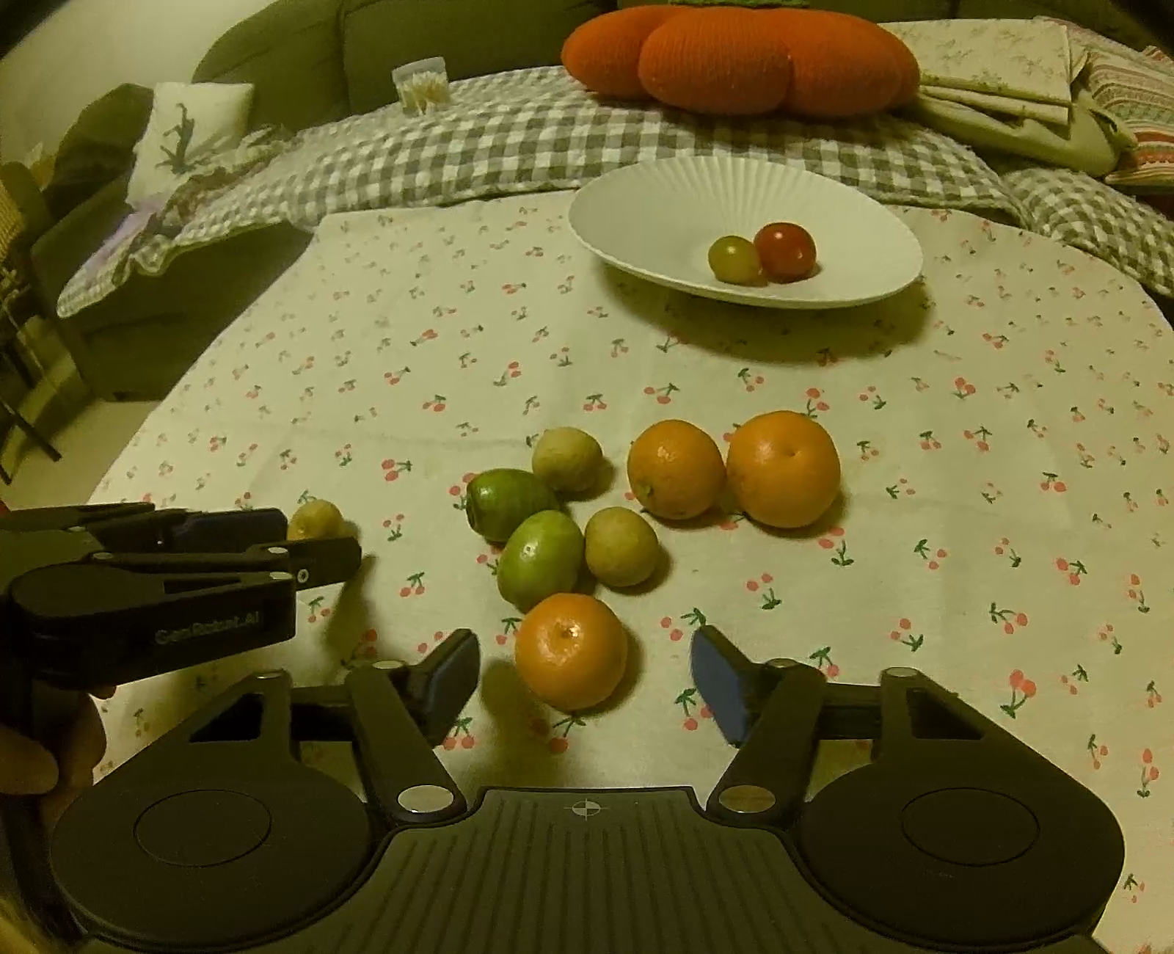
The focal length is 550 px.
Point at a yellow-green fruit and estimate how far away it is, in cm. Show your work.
Pixel: (621, 541)
Edges: (620, 507), (624, 587)
Span in pixels = sqrt((624 - 620)**2 + (587 - 507)**2) = 80 px
Actual span ~ 2.6 cm
Distance = focal length * actual span / span in pixels = 550 * 2.6 / 80 = 17.9 cm
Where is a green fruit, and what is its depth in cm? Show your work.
Pixel: (540, 564)
Edges: (497, 578), (583, 539)
Span in pixels = sqrt((583 - 497)**2 + (578 - 539)**2) = 94 px
Actual span ~ 3.2 cm
Distance = focal length * actual span / span in pixels = 550 * 3.2 / 94 = 18.7 cm
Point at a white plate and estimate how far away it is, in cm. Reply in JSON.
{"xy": [654, 220], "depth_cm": 31.8}
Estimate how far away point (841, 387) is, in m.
0.233
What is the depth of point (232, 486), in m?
0.254
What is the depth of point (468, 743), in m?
0.158
